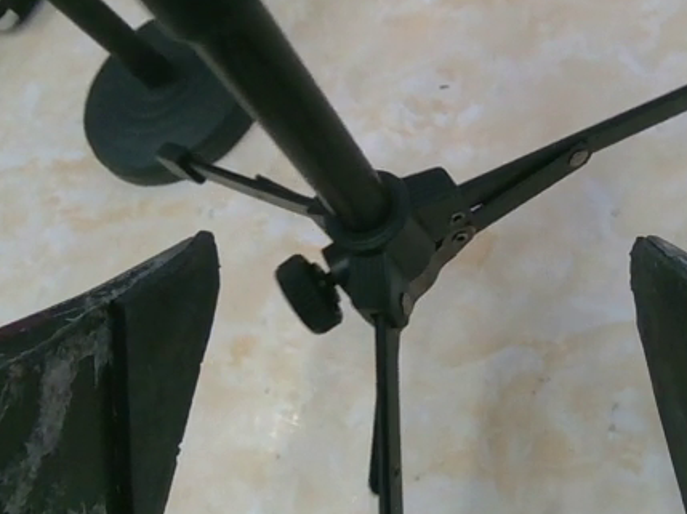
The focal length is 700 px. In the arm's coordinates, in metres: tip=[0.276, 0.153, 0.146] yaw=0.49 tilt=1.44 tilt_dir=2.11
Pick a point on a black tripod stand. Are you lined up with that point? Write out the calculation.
Black tripod stand: pixel (404, 232)
Where the gripper would land, going straight down: (536, 395)
Gap right in the picture: about -0.010 m
Gap up in the picture: about 0.012 m
Picture right, in the arm's axes = (cos(yaw), sin(yaw)) = (cos(0.49), sin(0.49)) = (0.882, 0.471)
Picture up, in the arm's axes = (-sin(yaw), cos(yaw)) = (-0.471, 0.882)
Move = gap right * picture right + gap up * picture up = -0.010 * (0.882, 0.471) + 0.012 * (-0.471, 0.882) = (-0.014, 0.006) m
Goal = tip + move = (0.276, 0.153) + (-0.014, 0.006) = (0.262, 0.159) m
Distance to move = sqrt((-0.014)^2 + 0.006^2) = 0.015 m
Lined up (within 0.02 m)? 0.015 < 0.02, so yes
